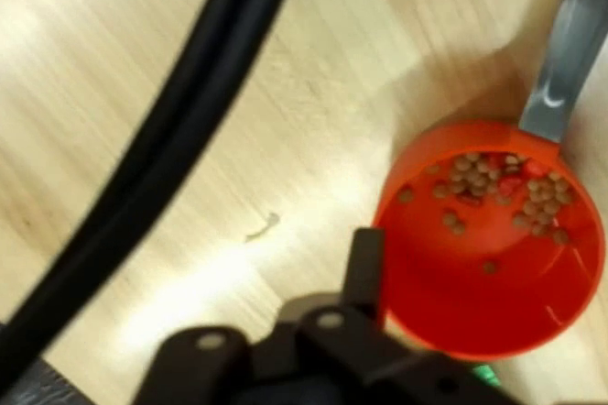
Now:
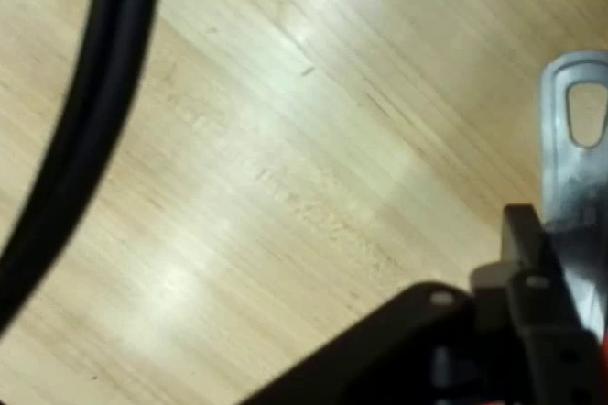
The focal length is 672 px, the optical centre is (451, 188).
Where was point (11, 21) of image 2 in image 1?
out of view
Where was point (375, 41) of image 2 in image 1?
out of view
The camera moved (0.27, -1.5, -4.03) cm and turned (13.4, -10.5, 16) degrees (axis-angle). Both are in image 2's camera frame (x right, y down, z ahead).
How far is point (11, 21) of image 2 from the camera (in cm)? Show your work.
In image 1: out of view, so can't triangulate
Estimated depth ≈ 24.3 cm
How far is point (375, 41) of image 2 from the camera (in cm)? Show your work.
In image 1: out of view, so can't triangulate
Estimated depth ≈ 23.2 cm
